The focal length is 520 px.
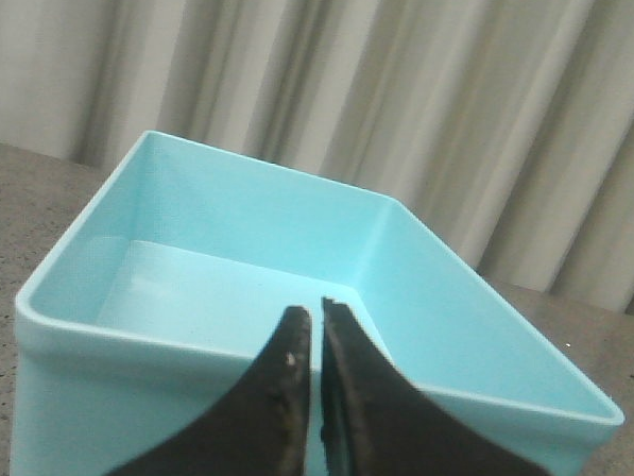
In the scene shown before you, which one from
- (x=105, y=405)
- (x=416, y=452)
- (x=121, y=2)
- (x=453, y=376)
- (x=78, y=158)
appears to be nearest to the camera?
(x=416, y=452)

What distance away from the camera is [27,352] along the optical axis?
0.541 feet

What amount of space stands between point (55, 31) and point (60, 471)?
0.519 meters

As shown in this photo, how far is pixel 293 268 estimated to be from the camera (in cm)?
49.3

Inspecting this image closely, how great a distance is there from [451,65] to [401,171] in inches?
5.56

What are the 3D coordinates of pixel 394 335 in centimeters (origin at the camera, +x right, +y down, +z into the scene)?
(5.9, 7.4, 40.3)

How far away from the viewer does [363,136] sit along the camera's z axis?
0.662 m

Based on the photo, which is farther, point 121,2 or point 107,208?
point 121,2

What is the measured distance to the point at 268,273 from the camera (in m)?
0.480

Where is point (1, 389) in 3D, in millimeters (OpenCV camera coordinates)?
(-157, 75, 266)

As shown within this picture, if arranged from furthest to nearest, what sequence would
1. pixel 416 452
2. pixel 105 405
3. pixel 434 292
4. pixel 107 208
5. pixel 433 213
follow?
pixel 433 213 > pixel 434 292 > pixel 107 208 > pixel 105 405 > pixel 416 452

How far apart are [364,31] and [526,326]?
1.413 ft

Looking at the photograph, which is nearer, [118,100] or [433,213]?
[118,100]

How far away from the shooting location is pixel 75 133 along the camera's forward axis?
24.14 inches

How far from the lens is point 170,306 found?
37.7 centimetres

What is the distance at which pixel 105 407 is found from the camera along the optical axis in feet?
0.580

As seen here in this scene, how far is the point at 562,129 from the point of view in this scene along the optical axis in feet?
2.346

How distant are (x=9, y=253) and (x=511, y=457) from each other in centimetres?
40.7

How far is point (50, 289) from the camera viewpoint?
0.197 metres

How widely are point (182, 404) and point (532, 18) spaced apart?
0.649m

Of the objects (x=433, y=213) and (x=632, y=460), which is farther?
(x=433, y=213)

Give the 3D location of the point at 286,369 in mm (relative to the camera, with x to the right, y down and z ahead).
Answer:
(-5, 20, 83)

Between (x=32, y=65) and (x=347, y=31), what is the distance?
1.168 ft
